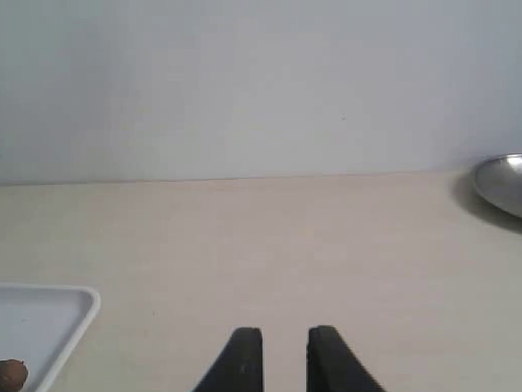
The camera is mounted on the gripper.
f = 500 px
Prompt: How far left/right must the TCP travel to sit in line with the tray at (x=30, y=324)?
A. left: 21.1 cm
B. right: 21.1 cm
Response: A.

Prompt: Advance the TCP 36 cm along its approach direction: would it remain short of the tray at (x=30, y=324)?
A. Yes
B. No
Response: B.

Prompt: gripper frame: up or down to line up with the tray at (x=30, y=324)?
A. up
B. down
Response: B.

